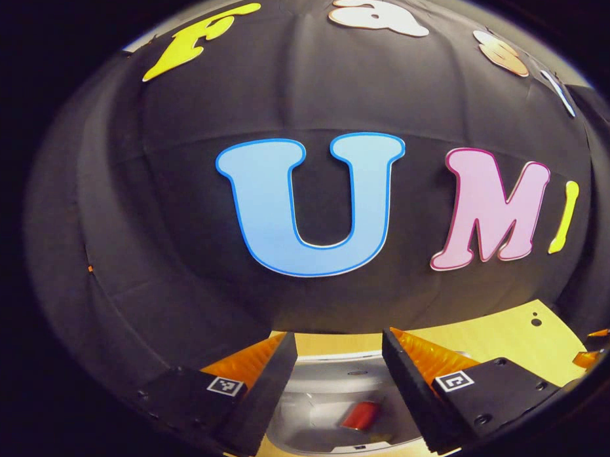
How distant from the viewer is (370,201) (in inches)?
14.23

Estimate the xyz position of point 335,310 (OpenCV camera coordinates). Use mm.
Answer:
(71, 234, 487)

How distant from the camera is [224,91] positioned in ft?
0.99

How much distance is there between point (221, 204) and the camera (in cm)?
39.2

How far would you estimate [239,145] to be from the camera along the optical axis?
1.118 ft

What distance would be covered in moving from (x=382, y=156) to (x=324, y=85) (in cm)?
18.5

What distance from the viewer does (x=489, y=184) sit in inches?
11.97

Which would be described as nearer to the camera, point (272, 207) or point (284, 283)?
point (272, 207)

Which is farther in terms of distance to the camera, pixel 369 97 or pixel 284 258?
pixel 284 258

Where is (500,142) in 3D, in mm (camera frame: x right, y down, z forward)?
(414, -226, 266)

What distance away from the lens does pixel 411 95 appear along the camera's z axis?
0.27 meters

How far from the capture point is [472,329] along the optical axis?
466mm

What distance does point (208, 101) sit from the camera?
1.017 feet

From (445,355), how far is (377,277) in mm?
373

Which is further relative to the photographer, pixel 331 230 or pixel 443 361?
pixel 331 230

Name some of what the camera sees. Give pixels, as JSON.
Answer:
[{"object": "bin", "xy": [337, 412]}, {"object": "red pop can", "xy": [362, 416]}]

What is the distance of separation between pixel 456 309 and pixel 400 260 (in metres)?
0.33

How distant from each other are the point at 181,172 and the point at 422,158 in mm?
477
